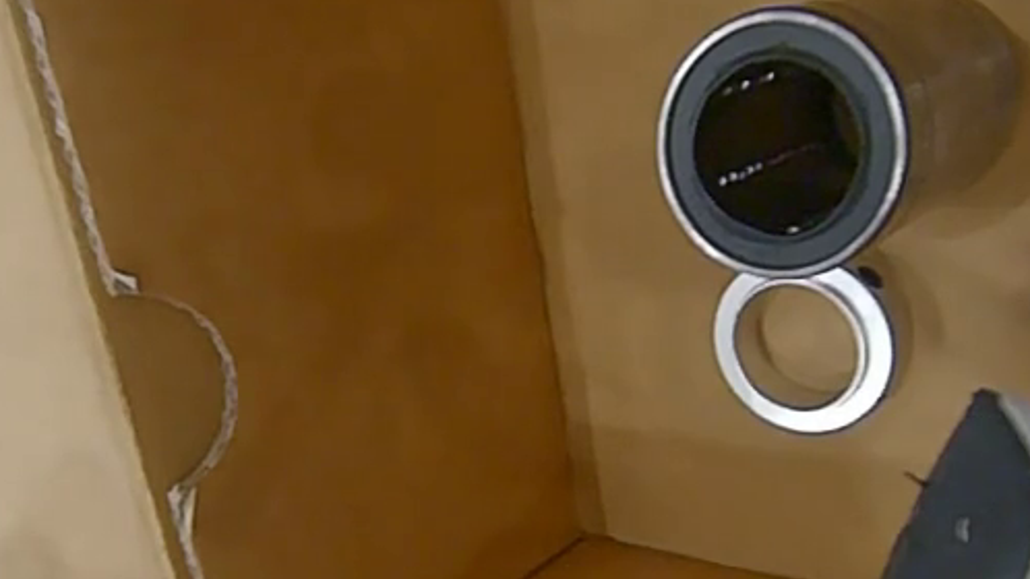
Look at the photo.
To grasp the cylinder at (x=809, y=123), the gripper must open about 4 centimeters.
